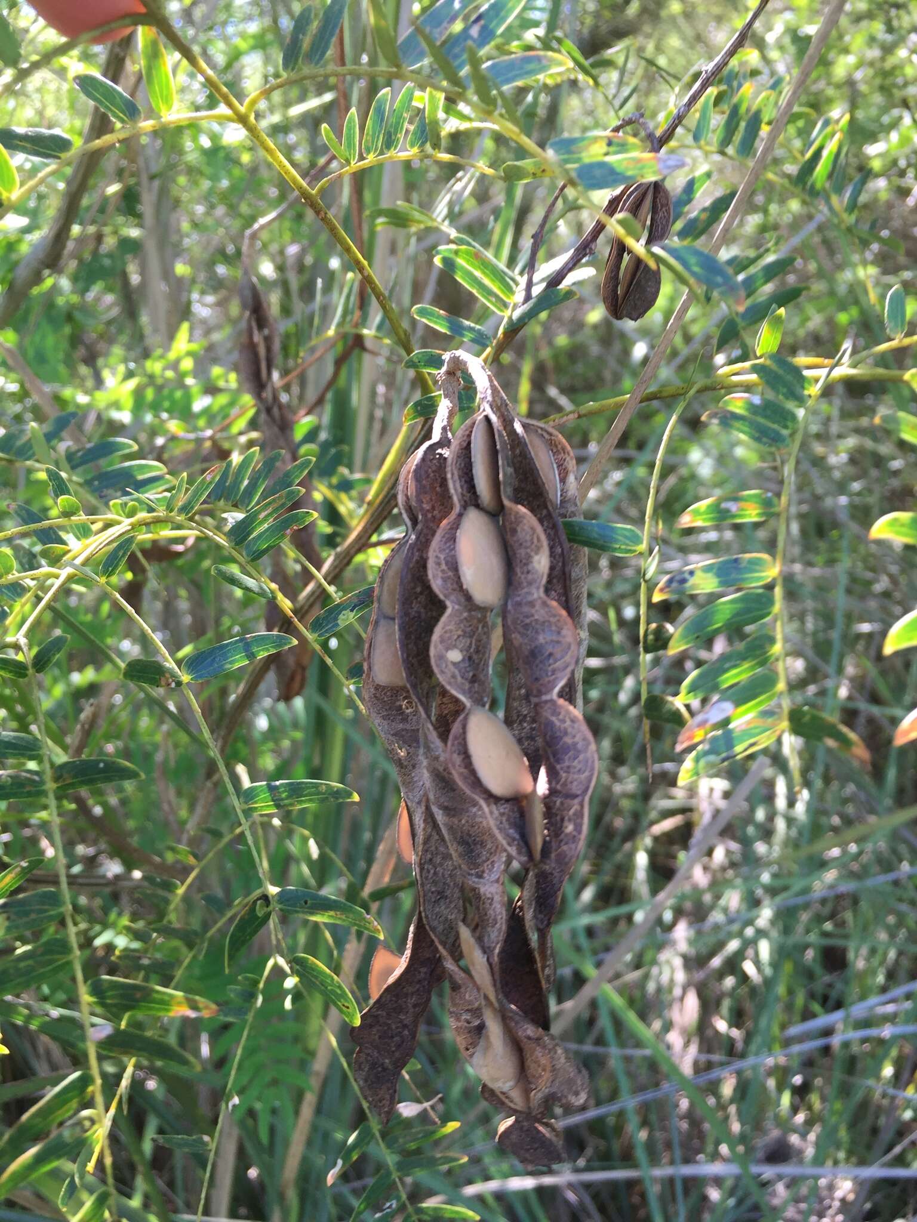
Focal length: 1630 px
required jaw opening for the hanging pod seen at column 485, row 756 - 2.4 cm
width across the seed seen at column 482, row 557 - 0.5 cm
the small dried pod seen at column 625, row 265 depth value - 22.4 cm
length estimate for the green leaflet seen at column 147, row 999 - 1.6 cm
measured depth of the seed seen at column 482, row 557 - 17.9 cm
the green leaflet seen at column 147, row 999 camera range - 19.7 cm
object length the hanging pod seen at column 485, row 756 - 8.9 cm
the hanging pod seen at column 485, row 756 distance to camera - 17.5 cm
